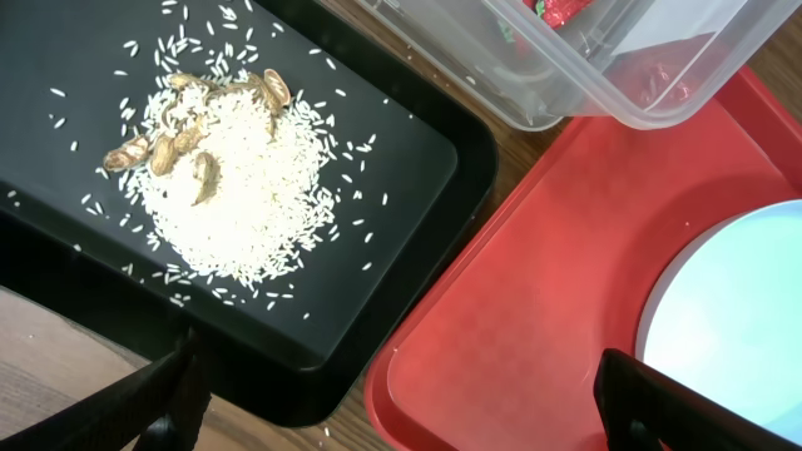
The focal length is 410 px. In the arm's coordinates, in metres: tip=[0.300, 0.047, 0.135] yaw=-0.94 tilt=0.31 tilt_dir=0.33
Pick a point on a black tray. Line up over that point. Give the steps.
Black tray: pixel (285, 358)
Spot straight below the gripper: (376, 245)
Gap right in the image ≈ -0.055 m
Gap up in the image ≈ -0.070 m
Image right, in the arm's axes = (cos(yaw), sin(yaw)) = (cos(-0.94), sin(-0.94)) = (0.590, -0.808)
Image up, in the arm's axes = (-sin(yaw), cos(yaw)) = (0.808, 0.590)
Move = gap right · image right + gap up · image up = -0.055 · (0.590, -0.808) + (-0.070) · (0.808, 0.590) = (-0.089, 0.003) m
New position = tip + move = (0.300, 0.047) + (-0.089, 0.003) = (0.211, 0.050) m
Length of the move = √((-0.089)² + 0.003²) = 0.089 m
Lined up to begin with (within 0.02 m)? 0.089 ≥ 0.02, so no
